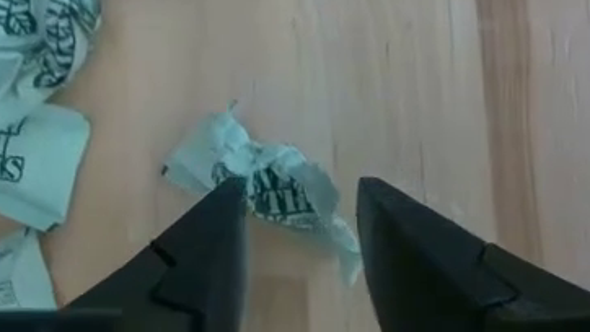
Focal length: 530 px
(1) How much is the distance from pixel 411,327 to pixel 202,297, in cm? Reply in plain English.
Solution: Pixel 411,327 and pixel 202,297 sit about 3.7 cm from each other.
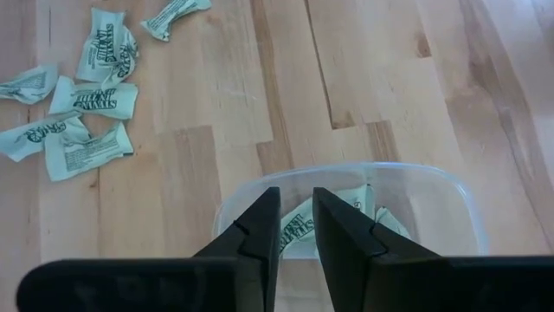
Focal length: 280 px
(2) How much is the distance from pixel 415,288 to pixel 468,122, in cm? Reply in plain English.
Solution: Pixel 415,288 and pixel 468,122 sit about 20.4 cm from each other.
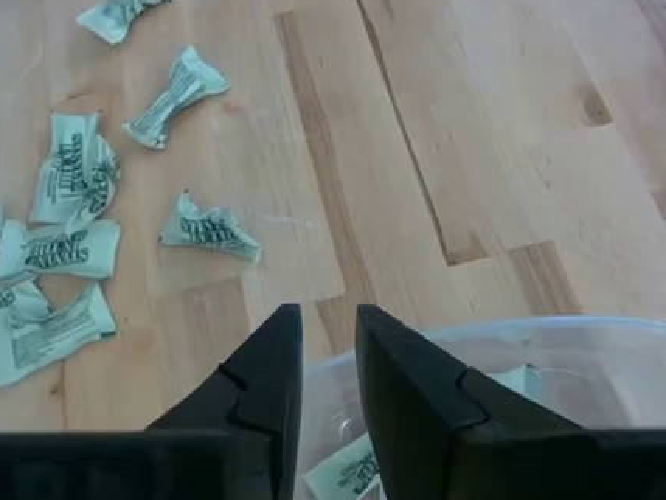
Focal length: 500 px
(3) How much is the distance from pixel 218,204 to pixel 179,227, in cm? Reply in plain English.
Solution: Pixel 218,204 and pixel 179,227 sit about 2.2 cm from each other.
